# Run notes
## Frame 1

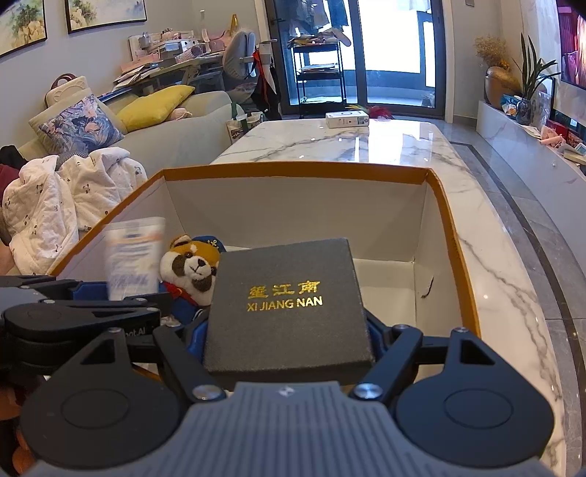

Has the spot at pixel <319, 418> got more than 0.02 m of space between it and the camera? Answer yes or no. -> Yes.
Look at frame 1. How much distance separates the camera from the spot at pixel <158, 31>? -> 1.58 m.
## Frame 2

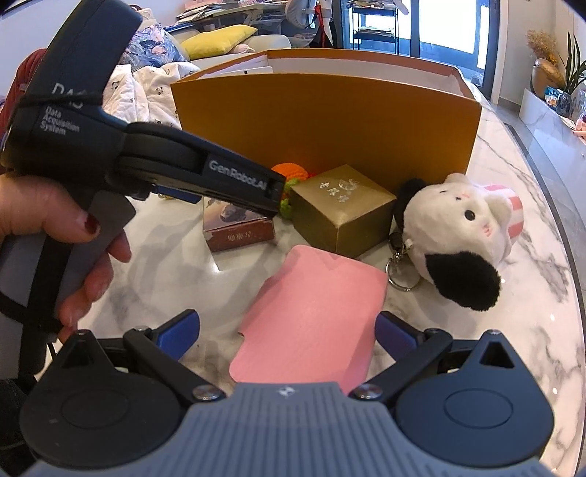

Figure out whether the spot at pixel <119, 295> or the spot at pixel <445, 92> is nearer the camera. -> The spot at pixel <445, 92>.
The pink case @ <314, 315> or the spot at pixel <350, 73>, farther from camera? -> The spot at pixel <350, 73>.
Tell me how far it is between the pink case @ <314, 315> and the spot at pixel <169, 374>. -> 0.10 m.
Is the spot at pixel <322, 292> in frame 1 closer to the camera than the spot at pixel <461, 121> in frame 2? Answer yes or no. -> Yes.
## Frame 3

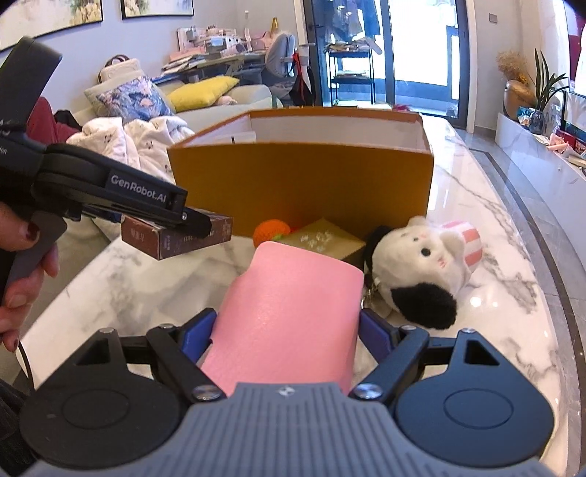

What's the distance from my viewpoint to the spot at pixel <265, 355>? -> 0.10 m.
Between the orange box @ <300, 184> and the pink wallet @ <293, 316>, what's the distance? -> 0.17 m.
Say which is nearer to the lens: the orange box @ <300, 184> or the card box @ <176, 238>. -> The card box.
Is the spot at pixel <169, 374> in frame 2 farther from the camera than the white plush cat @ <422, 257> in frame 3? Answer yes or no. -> No.
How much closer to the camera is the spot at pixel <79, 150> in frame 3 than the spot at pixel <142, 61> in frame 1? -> 1.34 m.
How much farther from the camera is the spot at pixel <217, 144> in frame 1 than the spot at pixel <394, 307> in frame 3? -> 1.09 m.
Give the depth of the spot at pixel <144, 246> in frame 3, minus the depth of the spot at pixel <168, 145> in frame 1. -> -0.82 m.
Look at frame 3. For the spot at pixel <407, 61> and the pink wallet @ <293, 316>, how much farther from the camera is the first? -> 2.06 m.
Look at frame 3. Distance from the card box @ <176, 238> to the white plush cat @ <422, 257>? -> 0.18 m.
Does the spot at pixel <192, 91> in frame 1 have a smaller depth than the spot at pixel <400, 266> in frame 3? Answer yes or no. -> No.
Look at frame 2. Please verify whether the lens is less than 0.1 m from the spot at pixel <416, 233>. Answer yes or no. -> No.
